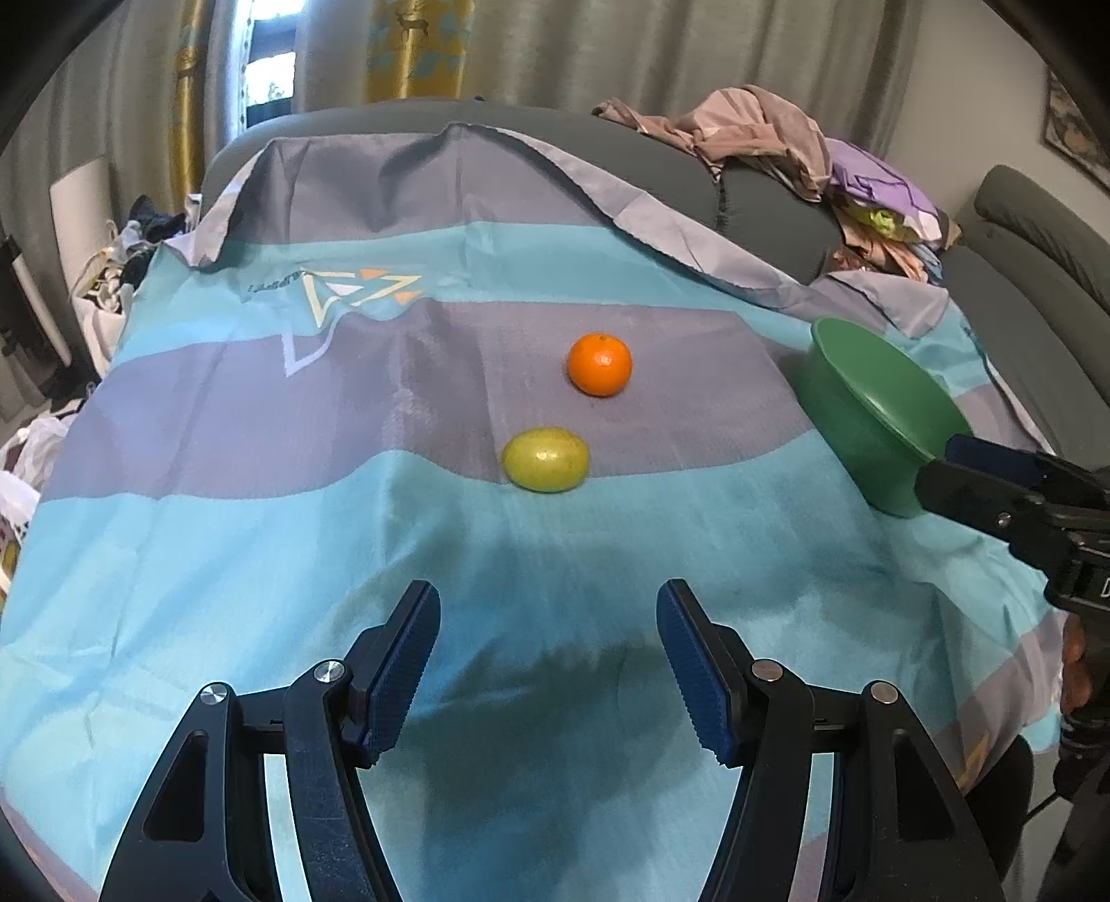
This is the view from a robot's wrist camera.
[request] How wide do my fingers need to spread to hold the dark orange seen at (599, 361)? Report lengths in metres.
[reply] A gripper closing on the dark orange seen at (599, 361) needs an opening of about 0.044 metres.
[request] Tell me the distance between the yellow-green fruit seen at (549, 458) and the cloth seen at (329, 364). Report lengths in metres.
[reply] A straight line from the yellow-green fruit seen at (549, 458) to the cloth seen at (329, 364) would be 0.185 metres long.
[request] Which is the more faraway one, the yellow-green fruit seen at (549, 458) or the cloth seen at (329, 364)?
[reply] Checking the yellow-green fruit seen at (549, 458) against the cloth seen at (329, 364), the farther from the camera turns out to be the cloth.
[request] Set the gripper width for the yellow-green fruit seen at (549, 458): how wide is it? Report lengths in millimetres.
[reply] The estimated width of the yellow-green fruit seen at (549, 458) is 45 millimetres.
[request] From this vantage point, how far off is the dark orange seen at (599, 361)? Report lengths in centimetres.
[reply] The estimated depth of the dark orange seen at (599, 361) from the camera is 27.7 centimetres.
